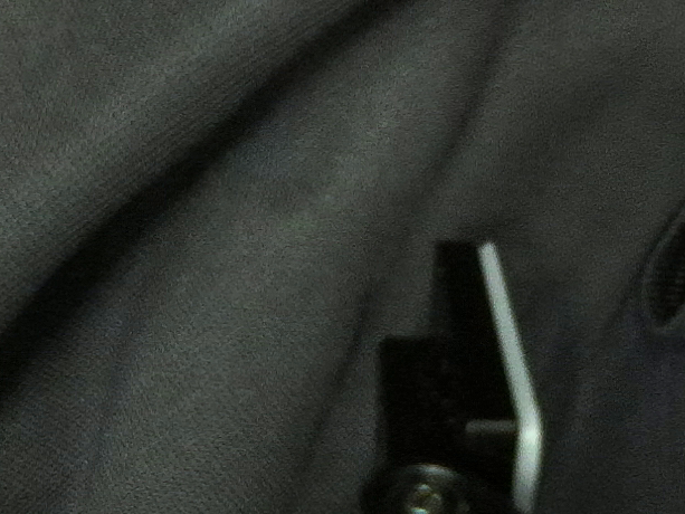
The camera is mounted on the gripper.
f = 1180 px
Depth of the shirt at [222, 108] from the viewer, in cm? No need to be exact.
14 cm.

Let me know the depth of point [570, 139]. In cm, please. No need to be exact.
It's about 17 cm away.

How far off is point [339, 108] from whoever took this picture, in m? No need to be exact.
Estimated at 0.15 m.

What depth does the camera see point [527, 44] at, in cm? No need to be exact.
About 16 cm from the camera.

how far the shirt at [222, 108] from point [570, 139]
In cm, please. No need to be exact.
Just about 5 cm.

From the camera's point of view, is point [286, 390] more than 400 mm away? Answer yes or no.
No

